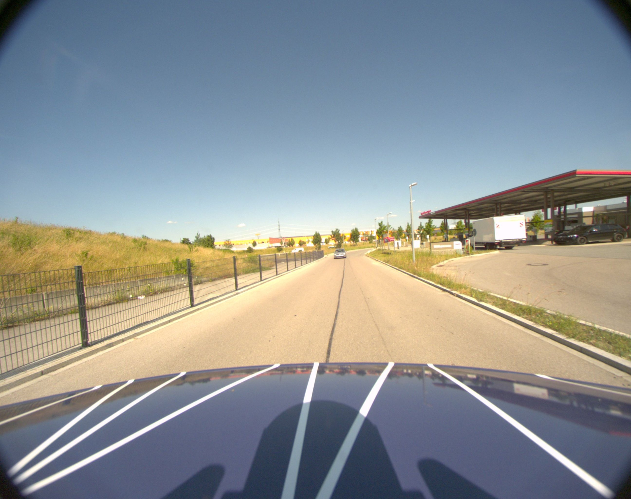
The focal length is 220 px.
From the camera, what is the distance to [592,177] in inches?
707

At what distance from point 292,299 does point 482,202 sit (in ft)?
106

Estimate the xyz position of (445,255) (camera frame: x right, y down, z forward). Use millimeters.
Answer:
(10025, 253, 17257)

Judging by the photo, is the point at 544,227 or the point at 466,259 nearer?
the point at 466,259

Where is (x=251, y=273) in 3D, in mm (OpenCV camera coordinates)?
(-5913, 1997, 20054)

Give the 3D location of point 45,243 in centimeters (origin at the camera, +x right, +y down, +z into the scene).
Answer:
(-1805, -56, 1472)

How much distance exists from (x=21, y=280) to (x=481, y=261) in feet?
81.5

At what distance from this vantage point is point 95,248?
14.7 metres

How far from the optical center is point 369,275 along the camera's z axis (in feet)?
41.8

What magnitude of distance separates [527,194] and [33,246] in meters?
42.1

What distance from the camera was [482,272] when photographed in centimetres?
1136

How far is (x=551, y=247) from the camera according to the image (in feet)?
70.2

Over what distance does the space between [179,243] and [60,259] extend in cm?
1476

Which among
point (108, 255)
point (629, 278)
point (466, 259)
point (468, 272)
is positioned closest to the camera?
point (629, 278)

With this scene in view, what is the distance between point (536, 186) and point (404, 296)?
2457 centimetres

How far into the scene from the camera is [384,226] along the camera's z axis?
194 ft

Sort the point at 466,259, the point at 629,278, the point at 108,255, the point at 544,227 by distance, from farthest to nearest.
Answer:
the point at 544,227 → the point at 466,259 → the point at 108,255 → the point at 629,278

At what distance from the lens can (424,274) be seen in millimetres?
10719

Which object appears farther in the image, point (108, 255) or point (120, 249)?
point (120, 249)

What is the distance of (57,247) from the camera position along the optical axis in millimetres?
12659

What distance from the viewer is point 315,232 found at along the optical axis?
55.5 meters

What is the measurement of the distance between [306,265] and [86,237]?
58.1 feet
